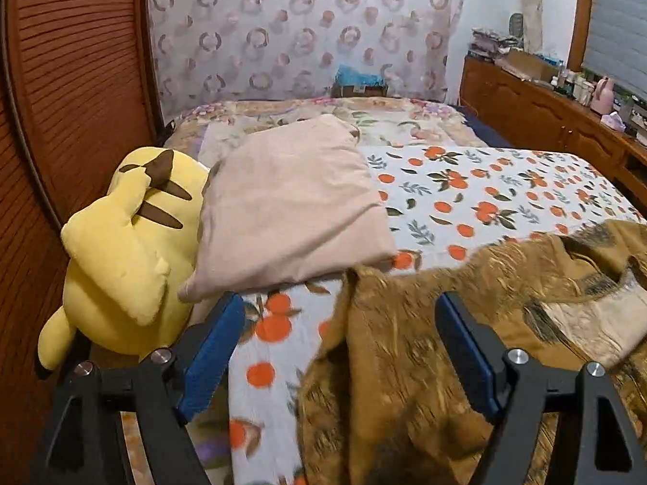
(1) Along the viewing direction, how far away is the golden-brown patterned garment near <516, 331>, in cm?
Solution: Around 17.4 cm
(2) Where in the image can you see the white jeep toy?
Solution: This photo doesn't show any white jeep toy.
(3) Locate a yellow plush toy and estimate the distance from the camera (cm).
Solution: <125, 254>, 31.0 cm
